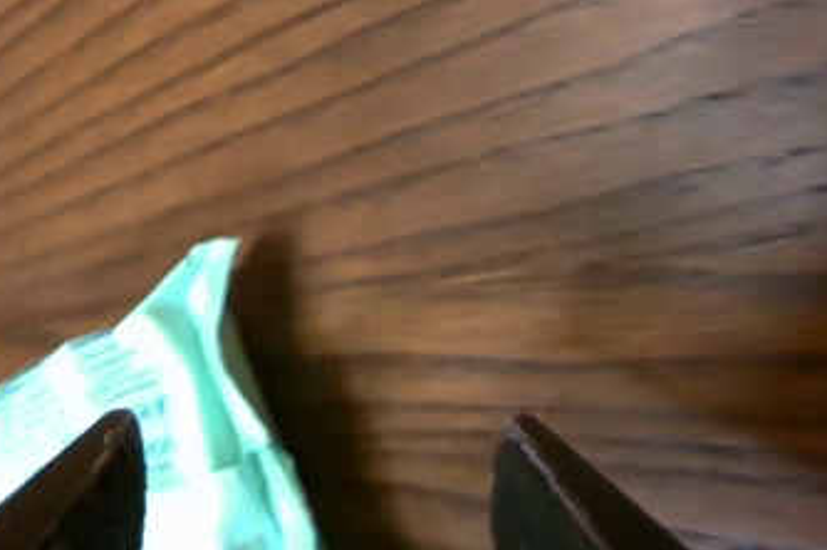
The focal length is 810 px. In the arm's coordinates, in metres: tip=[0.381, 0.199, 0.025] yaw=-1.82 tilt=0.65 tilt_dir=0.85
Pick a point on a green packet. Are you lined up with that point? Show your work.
Green packet: pixel (231, 548)
Where the gripper would land, going straight down: (442, 363)
Offset right in the picture ≈ -0.027 m
Offset up in the picture ≈ -0.032 m
Picture right, in the arm's axes = (cos(yaw), sin(yaw)) = (cos(-1.82), sin(-1.82)) = (-0.247, -0.969)
Picture up, in the arm's axes = (-sin(yaw), cos(yaw)) = (0.969, -0.247)
Move = offset right × picture right + offset up × picture up = -0.027 × (-0.247, -0.969) + (-0.032) × (0.969, -0.247) = (-0.024, 0.034) m
Target = tip + move = (0.381, 0.199) + (-0.024, 0.034) = (0.357, 0.233) m
Length of the move = √((-0.024)² + 0.034²) = 0.042 m
Lined up (within 0.02 m)? 0.042 ≥ 0.02, so no
